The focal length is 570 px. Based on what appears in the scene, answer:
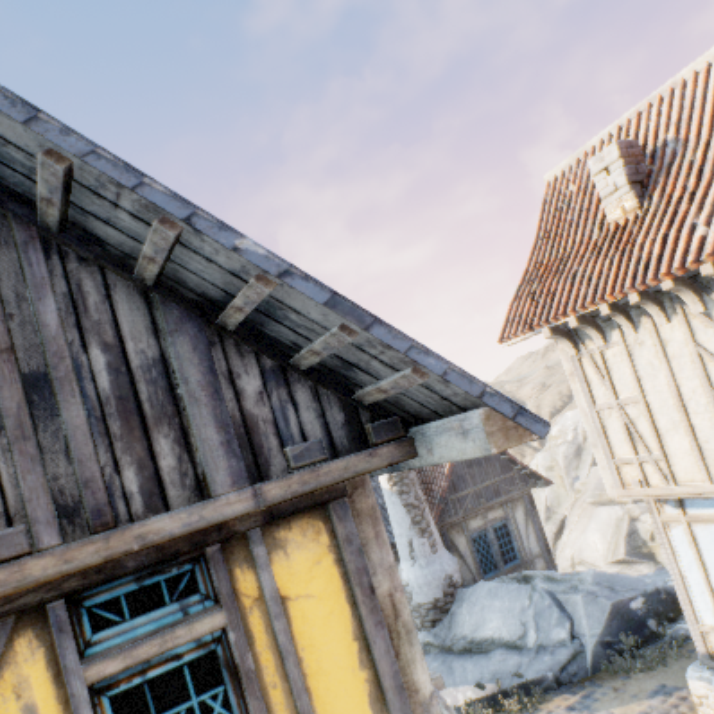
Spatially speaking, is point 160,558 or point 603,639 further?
point 603,639

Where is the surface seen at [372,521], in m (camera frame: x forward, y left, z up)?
(3.60, -0.08, -1.06)

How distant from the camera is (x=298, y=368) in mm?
3263

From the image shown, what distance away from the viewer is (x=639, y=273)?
8223mm

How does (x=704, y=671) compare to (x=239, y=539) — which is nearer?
(x=239, y=539)

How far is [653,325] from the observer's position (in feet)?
28.0

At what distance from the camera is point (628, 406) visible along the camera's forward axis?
9122mm

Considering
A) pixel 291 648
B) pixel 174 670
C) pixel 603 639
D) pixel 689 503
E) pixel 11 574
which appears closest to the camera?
pixel 11 574

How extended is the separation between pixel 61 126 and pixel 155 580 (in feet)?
7.10

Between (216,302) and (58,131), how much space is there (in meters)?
1.05

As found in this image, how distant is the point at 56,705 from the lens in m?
2.45

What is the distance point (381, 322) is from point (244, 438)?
3.14 feet

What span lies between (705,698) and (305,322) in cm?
1033

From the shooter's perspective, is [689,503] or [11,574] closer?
[11,574]

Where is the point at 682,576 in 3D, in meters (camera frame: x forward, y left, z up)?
(9.51, -5.20, -3.60)

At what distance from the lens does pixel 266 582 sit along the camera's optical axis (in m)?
3.08

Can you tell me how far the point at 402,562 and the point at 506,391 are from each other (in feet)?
211

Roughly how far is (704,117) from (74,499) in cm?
973

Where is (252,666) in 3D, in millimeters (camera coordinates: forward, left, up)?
(2911, 569, -1663)

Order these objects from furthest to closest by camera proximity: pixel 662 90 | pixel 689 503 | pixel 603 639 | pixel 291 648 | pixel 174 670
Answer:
pixel 603 639 > pixel 662 90 > pixel 689 503 > pixel 291 648 > pixel 174 670

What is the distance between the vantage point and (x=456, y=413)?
3.26 meters

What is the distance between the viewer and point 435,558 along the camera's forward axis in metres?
15.3

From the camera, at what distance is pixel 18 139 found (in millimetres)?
2323
